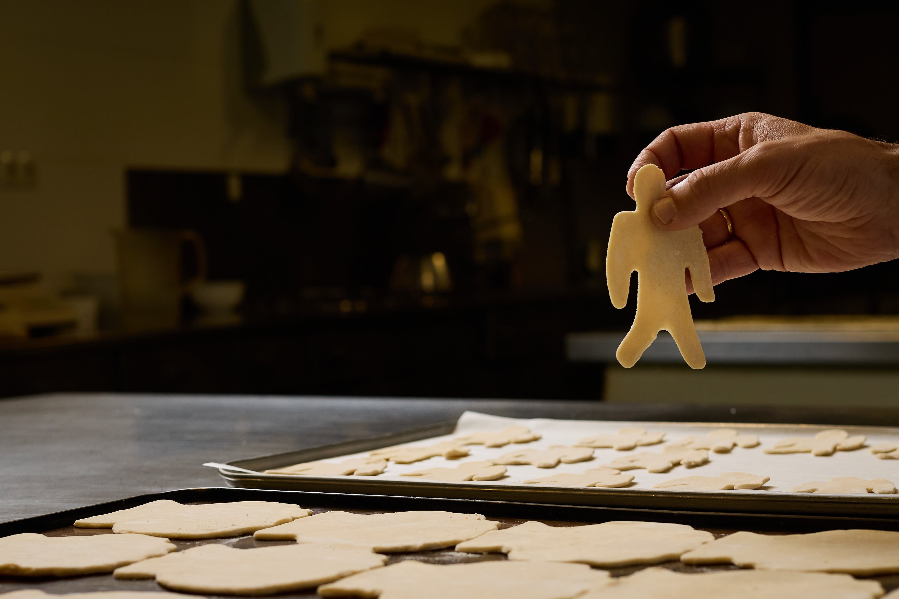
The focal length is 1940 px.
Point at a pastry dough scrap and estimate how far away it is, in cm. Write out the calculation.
Location: (733, 596)
Endpoints: (577, 596), (882, 594)
Size in pixels = sqrt((882 - 577)^2 + (596 - 594)^2) = 305 px
Physical size: about 12.3 cm
Depth = focal length * physical size / size in pixels = 1940 * 12.3 / 305 = 78.2 cm
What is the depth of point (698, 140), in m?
1.185
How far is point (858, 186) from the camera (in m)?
1.087
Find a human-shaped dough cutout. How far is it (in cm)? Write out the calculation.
Location: (657, 273)
Endpoints: (641, 168), (692, 368)
Size in pixels = sqrt((692 - 641)^2 + (368 - 168)^2) = 206 px
Physical size: about 12.2 cm
Depth = focal length * physical size / size in pixels = 1940 * 12.2 / 206 = 114.9 cm
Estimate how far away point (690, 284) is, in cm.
117.3
